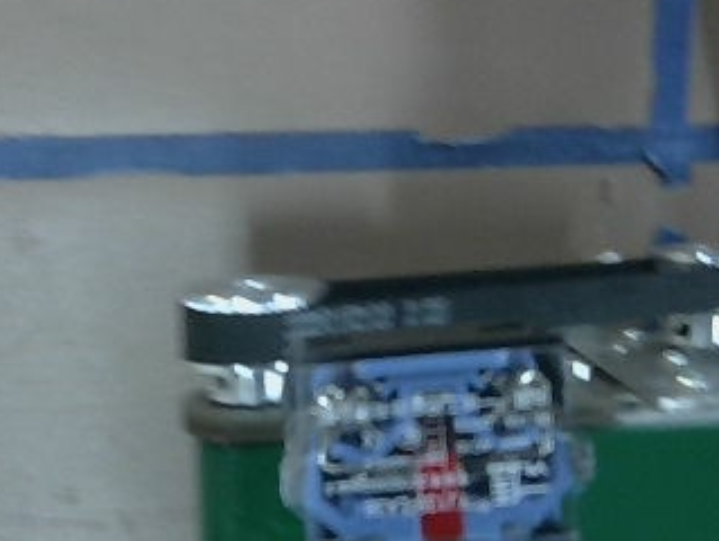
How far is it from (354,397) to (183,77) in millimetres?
133

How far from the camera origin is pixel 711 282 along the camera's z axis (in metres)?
0.225

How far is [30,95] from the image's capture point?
0.247m

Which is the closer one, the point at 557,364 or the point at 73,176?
the point at 557,364

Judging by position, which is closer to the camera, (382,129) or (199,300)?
(199,300)

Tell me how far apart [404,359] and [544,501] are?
0.027 metres

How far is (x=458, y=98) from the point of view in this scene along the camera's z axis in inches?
10.11

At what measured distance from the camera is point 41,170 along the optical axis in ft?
0.820

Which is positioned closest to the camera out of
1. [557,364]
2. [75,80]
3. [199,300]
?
[557,364]

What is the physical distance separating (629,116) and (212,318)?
5.01 inches

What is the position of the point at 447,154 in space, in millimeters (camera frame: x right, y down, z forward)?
(22, -28, 259)

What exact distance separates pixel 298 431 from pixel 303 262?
0.400ft

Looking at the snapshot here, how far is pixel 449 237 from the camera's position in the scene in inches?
10.31

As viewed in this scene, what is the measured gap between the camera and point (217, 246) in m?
0.256

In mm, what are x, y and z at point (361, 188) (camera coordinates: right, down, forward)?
(1, -20, 258)

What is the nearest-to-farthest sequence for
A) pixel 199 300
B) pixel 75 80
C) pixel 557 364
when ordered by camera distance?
pixel 557 364
pixel 199 300
pixel 75 80

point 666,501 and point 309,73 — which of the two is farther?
point 309,73

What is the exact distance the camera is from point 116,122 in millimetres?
250

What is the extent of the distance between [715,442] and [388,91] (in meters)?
0.112

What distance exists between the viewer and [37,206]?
25.1cm

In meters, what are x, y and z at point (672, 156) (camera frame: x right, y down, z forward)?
(0.078, -0.028, 0.264)

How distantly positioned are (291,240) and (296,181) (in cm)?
1.4

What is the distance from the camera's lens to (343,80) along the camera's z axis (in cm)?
25.4
